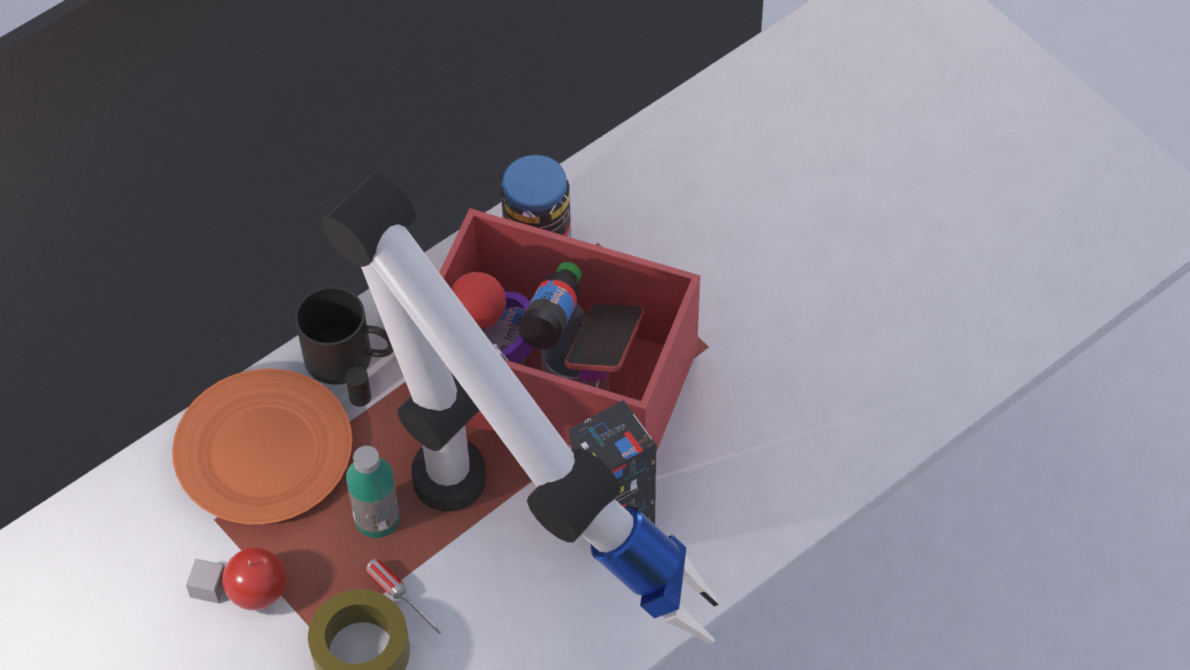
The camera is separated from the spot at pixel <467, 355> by 2.6 meters.
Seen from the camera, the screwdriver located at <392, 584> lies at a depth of 2.9 meters.
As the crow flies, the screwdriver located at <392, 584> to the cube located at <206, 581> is 0.2 meters.
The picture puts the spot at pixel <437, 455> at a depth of 2.9 meters.
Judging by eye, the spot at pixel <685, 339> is 3.0 meters from the camera.
